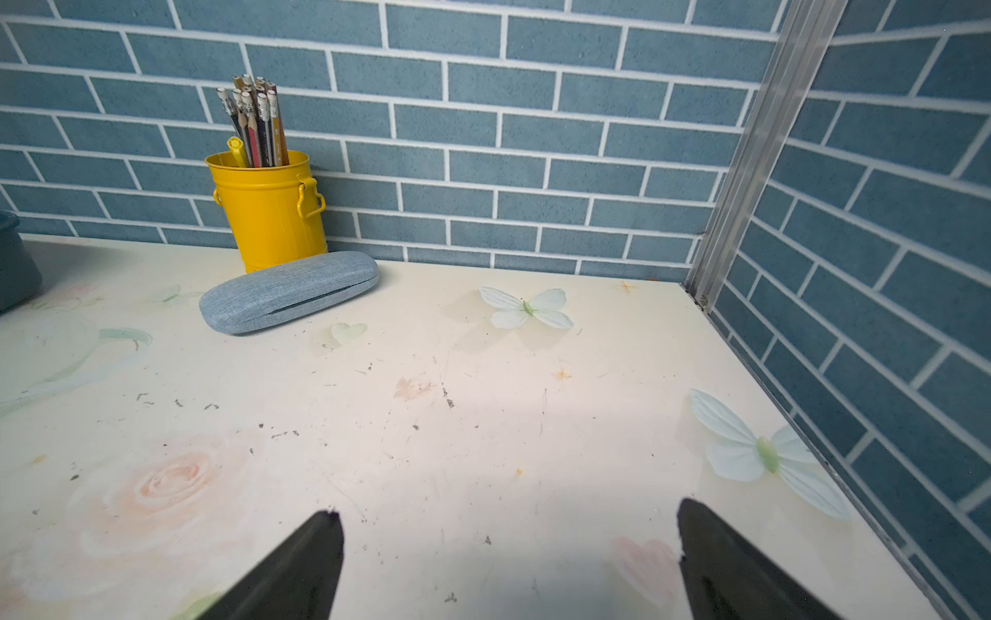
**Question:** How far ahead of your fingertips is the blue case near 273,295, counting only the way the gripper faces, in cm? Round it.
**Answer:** Around 24 cm.

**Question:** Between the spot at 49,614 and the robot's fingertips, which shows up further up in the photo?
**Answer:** The robot's fingertips.

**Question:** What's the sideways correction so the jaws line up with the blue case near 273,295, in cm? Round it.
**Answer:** 22 cm to the left.

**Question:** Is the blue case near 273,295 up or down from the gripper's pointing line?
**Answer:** Down.

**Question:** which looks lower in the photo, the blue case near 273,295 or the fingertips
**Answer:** The fingertips.

